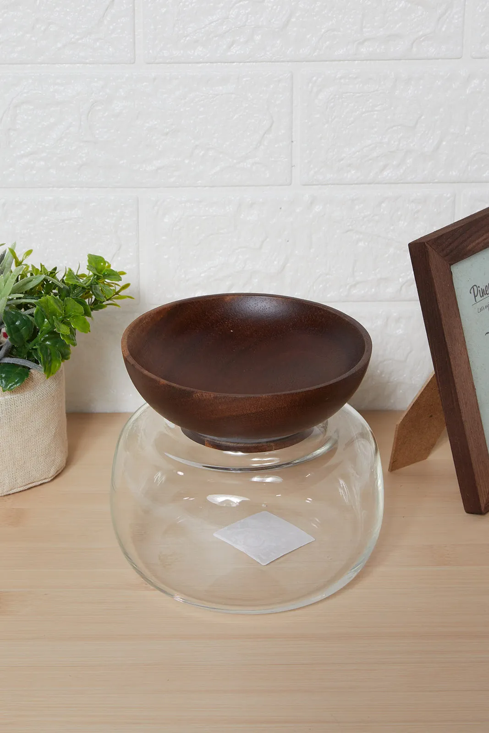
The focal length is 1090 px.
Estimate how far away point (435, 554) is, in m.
0.653
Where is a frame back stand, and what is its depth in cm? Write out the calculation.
Location: (418, 427)
Edge pixels: (397, 470), (436, 377)
Apparent size = √((436 - 397)² + (470 - 377)²) = 101 px
Real size ≈ 6.7 cm
Distance from the camera = focal length × real size / apparent size = 1090 × 6.7 / 101 = 72.3 cm
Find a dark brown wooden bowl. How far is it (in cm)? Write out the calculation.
Location: (245, 366)
Edge pixels: (126, 366), (366, 368)
Apparent size = √((366 - 126)² + (368 - 366)²) = 240 px
Real size ≈ 14.9 cm
Distance from the camera = focal length × real size / apparent size = 1090 × 14.9 / 240 = 67.7 cm
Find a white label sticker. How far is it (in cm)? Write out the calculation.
Location: (264, 537)
Edge pixels: (214, 533), (313, 540)
Apparent size = √((313 - 214)² + (540 - 533)²) = 99 px
Real size ≈ 6.0 cm
Distance from the camera = focal length × real size / apparent size = 1090 × 6.0 / 99 = 66.1 cm
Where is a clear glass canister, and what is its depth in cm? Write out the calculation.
Location: (247, 512)
Edge pixels: (113, 512), (381, 515)
Apparent size = √((381 - 113)² + (515 - 512)²) = 268 px
Real size ≈ 16.1 cm
Distance from the camera = focal length × real size / apparent size = 1090 × 16.1 / 268 = 65.5 cm
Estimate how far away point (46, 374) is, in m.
0.678
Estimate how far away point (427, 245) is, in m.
0.644
